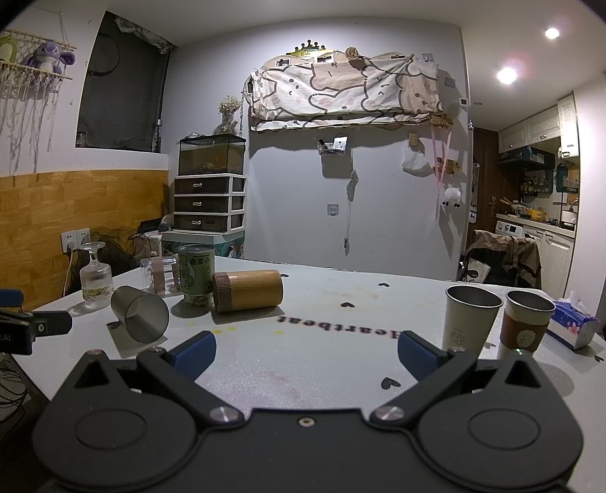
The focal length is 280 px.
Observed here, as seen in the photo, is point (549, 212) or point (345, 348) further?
point (549, 212)

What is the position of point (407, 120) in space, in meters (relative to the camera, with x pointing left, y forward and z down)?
(-0.452, 1.125, -0.661)

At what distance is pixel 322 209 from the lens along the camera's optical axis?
1362 millimetres

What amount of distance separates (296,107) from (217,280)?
1.11m

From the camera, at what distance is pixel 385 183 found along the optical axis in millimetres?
1258

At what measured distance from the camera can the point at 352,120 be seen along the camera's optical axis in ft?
3.88

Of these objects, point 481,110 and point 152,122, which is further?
point 481,110

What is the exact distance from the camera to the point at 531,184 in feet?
8.16

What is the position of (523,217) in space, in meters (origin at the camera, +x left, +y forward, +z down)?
(-2.224, 2.291, -0.480)

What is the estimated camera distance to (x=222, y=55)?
1.27 m

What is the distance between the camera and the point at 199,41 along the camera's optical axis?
50.30 inches

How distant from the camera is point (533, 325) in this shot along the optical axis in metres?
0.28

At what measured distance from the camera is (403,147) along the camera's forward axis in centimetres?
119.3

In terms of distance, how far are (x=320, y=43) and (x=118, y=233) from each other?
142.7 cm

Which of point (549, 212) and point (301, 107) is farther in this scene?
point (549, 212)

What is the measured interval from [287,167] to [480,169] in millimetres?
2727

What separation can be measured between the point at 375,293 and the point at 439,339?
221 mm

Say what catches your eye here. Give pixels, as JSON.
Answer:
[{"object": "tissue pack", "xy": [574, 326]}]
